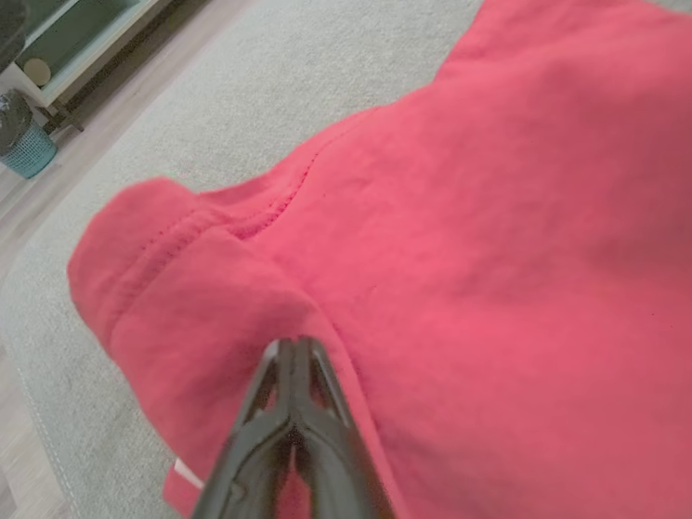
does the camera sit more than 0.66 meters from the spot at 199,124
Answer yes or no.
No.
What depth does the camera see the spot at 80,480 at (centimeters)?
Approx. 18.4 centimeters.
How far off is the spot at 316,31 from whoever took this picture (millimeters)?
Approx. 329 millimeters.
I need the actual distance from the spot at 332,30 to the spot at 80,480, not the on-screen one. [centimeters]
Approx. 29.8 centimeters.
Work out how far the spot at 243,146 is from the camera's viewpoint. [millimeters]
Approx. 264 millimeters.
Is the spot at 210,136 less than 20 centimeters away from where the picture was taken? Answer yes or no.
No.
